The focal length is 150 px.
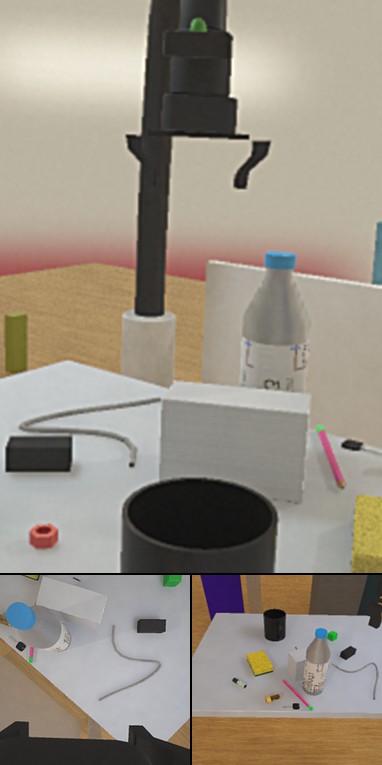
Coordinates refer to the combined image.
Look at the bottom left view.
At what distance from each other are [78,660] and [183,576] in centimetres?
32.5

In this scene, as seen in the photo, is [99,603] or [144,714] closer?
[99,603]

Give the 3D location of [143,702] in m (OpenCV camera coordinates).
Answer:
(0.124, 0.081, 0.393)

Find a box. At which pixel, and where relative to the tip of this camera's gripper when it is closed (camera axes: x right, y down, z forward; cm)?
(72,603), offset (-2.9, -18.3, 16.3)

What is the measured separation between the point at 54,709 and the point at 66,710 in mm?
159

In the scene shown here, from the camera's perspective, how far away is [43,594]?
29.0cm

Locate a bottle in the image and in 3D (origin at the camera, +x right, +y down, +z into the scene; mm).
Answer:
[39, 627], at (-74, -57, 202)

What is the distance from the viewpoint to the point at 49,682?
121.7 centimetres

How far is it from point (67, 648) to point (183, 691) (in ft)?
1.029

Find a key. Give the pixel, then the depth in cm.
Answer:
(18, 644), 37.3 cm

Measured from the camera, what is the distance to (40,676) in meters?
1.212

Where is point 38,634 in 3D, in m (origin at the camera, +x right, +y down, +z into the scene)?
(-0.078, -0.048, 0.211)

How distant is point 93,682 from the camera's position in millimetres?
387

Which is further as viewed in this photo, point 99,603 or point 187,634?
point 187,634

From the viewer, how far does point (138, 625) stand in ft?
1.201

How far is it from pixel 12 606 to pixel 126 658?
10.67 inches

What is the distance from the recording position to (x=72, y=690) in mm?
388

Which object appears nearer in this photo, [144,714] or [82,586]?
[82,586]

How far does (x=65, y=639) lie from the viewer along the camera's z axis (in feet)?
1.027

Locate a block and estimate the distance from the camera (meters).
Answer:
(151,626), 0.356 meters

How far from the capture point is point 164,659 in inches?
15.24
